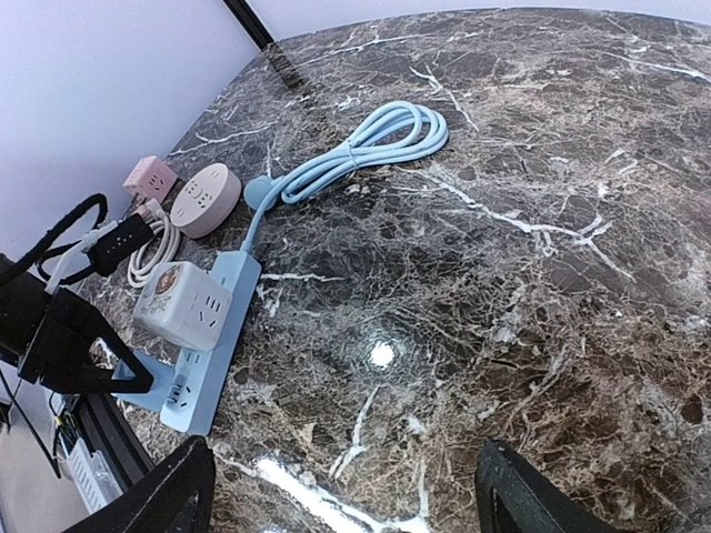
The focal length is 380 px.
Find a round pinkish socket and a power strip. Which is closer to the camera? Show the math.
Round pinkish socket: at (206, 199), depth ≈ 43.1 cm
Power strip: at (209, 380), depth ≈ 29.6 cm
Depths: 29.6 < 43.1
Answer: power strip
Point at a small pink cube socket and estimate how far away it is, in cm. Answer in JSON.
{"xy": [146, 176], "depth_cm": 52.8}
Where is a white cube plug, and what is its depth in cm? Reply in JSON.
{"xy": [183, 301], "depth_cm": 27.0}
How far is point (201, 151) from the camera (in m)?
0.589
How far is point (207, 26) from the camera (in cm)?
69.1
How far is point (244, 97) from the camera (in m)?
0.631
